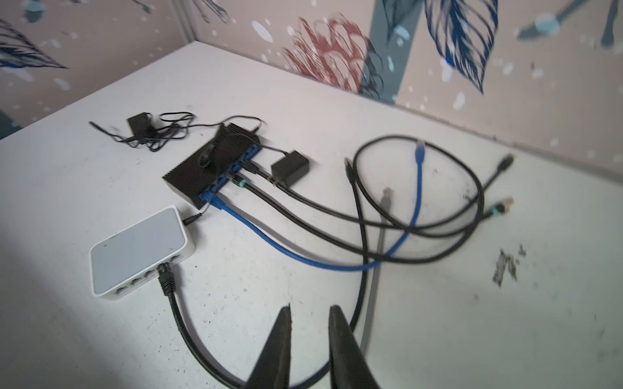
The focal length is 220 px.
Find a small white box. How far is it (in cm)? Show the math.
Position in the image: (128, 255)
Edge pixels: (123, 229), (149, 279)
Apparent size = sqrt((149 - 123)**2 + (279 - 229)**2) = 56 px
Actual size ~ 7.0 cm
Distance from the camera = focal length * actual size / apparent size = 220 * 7.0 / 56 = 27.5 cm
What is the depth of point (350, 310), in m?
0.24
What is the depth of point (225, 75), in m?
0.53
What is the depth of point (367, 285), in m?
0.26
